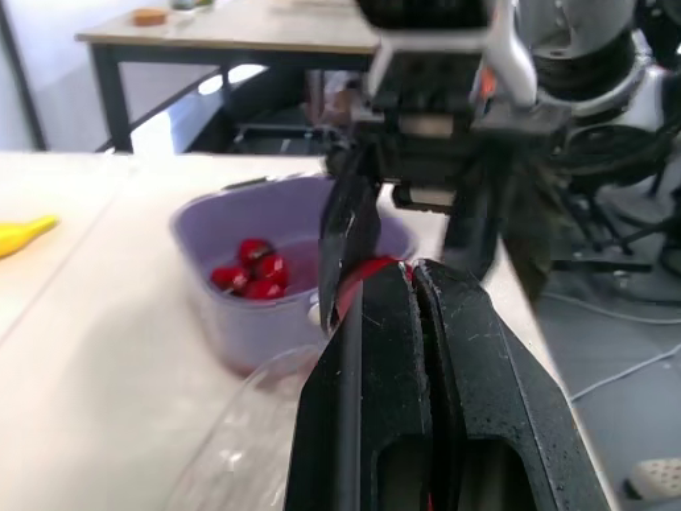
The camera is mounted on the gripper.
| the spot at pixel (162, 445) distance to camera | 30.5 cm |
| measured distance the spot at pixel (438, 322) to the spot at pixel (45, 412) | 33.6 cm |
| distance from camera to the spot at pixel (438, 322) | 7.1 cm |
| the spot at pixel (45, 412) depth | 32.9 cm |
